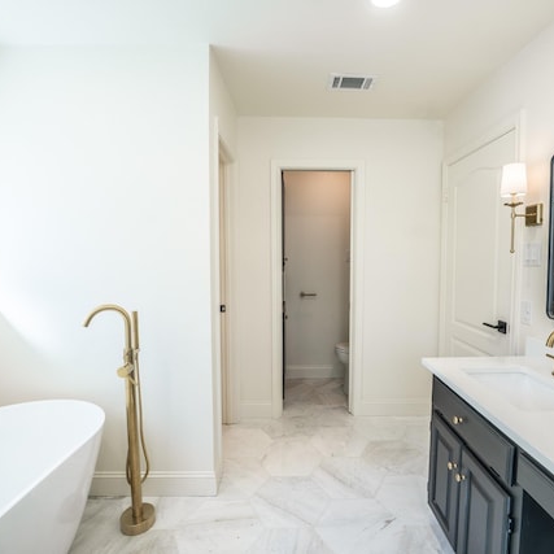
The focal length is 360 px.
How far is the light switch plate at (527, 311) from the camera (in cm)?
187.4
